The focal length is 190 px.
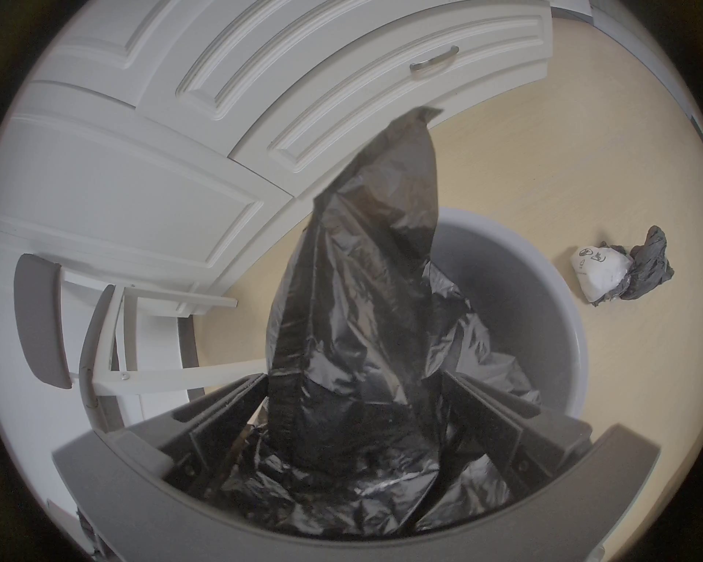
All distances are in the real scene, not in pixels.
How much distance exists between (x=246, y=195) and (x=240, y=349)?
52.0 centimetres

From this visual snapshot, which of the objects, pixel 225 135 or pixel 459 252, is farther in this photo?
pixel 225 135

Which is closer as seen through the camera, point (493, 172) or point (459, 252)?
point (459, 252)

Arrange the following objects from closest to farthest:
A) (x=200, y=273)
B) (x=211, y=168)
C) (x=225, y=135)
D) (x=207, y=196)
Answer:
1. (x=225, y=135)
2. (x=211, y=168)
3. (x=207, y=196)
4. (x=200, y=273)

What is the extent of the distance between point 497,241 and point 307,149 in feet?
1.211

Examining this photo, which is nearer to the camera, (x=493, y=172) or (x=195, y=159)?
(x=195, y=159)

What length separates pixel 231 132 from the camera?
0.223 meters

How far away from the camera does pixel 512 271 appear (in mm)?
93

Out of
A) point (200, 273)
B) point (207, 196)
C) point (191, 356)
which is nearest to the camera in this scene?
point (207, 196)

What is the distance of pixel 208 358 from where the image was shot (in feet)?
2.431

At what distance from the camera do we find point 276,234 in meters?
0.520

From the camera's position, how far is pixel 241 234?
1.476 ft

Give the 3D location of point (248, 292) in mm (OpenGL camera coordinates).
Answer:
(-353, -36, -604)

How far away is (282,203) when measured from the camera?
1.386 ft

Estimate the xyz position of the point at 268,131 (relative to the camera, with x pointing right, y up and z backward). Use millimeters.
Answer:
(-141, 256, -255)

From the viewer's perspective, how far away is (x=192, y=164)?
240 millimetres

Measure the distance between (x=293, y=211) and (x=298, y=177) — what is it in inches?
4.41

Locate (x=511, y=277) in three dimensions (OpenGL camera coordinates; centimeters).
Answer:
(10.1, 0.3, -9.8)

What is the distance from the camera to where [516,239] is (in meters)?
0.079

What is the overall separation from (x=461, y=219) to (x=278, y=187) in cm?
39.7

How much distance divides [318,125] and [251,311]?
0.558 metres

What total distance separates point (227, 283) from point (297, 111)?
0.621m

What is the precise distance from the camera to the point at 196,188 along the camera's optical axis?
0.282 metres
